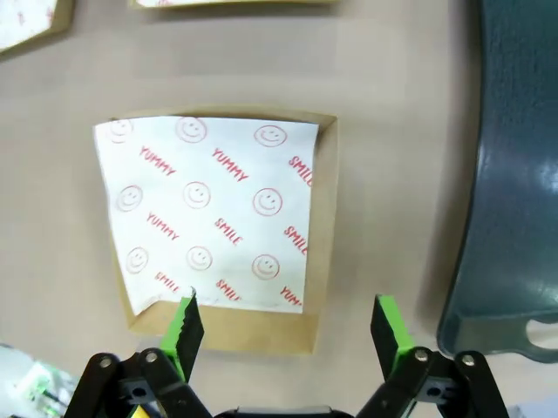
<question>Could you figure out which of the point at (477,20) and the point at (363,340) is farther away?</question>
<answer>The point at (363,340).</answer>
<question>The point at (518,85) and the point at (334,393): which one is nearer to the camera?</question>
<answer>The point at (518,85).</answer>
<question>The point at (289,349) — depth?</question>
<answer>About 19.1 cm.</answer>
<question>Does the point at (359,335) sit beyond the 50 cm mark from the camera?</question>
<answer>No.</answer>
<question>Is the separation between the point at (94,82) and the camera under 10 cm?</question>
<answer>No.</answer>
